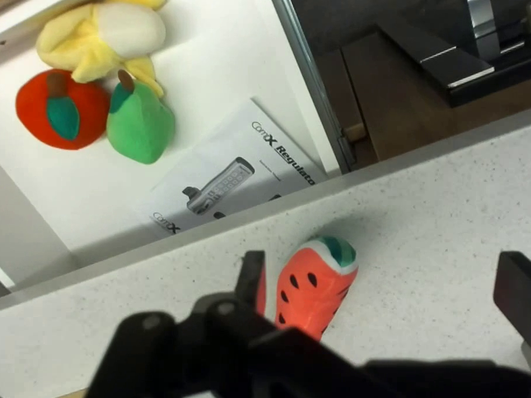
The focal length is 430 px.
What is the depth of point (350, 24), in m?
1.047
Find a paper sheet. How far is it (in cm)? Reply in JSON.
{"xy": [271, 146], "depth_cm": 47.5}
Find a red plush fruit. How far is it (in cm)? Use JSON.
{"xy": [91, 113], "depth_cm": 42.2}
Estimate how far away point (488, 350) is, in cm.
39.5
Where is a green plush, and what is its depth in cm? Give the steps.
Pixel: (142, 124)
Edges: (118, 151), (154, 92)
Size in the image = √((154 − 118)² + (151 − 92)²) = 69 px
True size ≈ 7.0 cm
Distance from the camera = focal length × true size / size in the image = 430 × 7.0 / 69 = 43.6 cm
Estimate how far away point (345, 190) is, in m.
0.324
